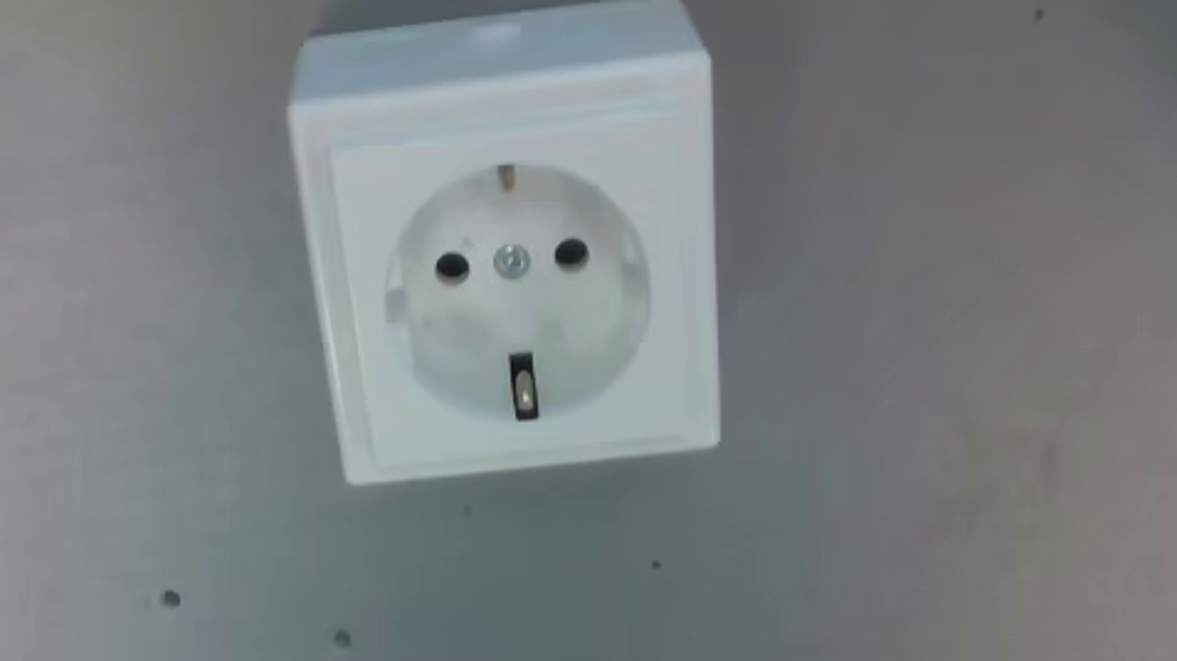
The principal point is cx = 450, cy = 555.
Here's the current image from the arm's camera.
1. Locate the white socket in 3D relative to the camera. Output x, y, z in cm, where the axes are x right, y down, z forward.
(0.8, -5.6, 21.8)
